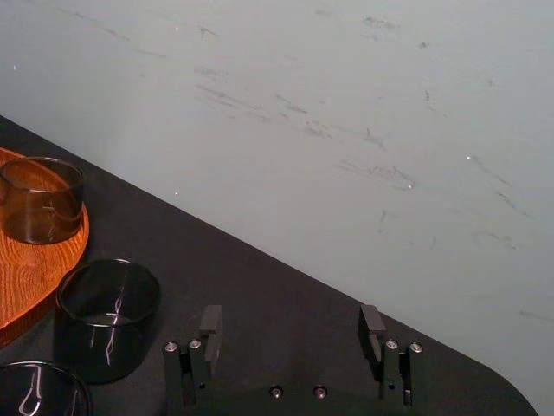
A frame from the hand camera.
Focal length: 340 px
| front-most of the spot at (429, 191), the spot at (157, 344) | The spot at (157, 344). |
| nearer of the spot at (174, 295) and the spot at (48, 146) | The spot at (174, 295). |
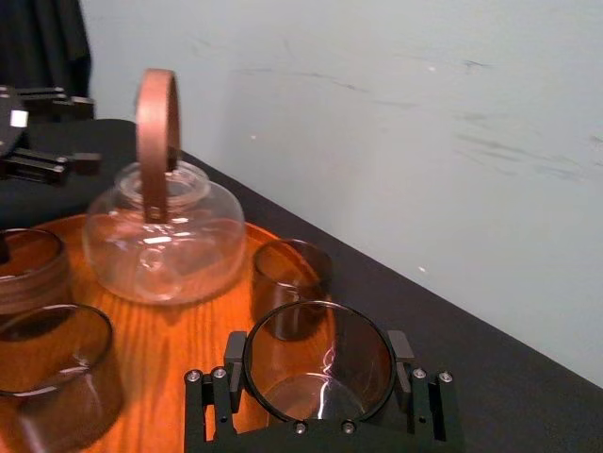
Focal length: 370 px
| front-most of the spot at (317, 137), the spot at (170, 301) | The spot at (170, 301). |
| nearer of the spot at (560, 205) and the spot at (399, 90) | The spot at (560, 205). |
